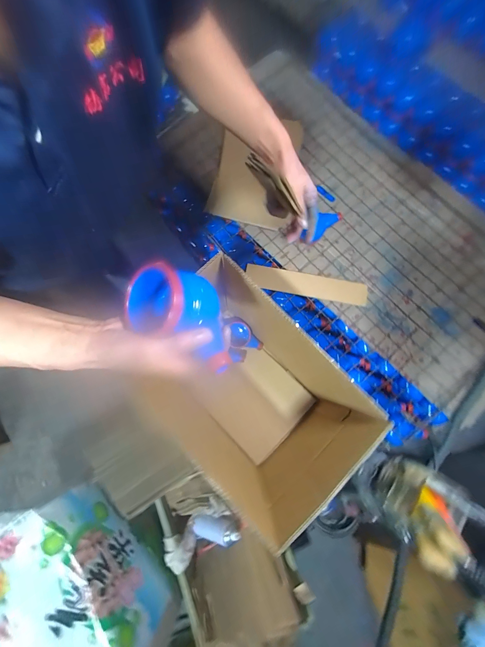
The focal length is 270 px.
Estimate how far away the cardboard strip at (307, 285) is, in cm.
84.8
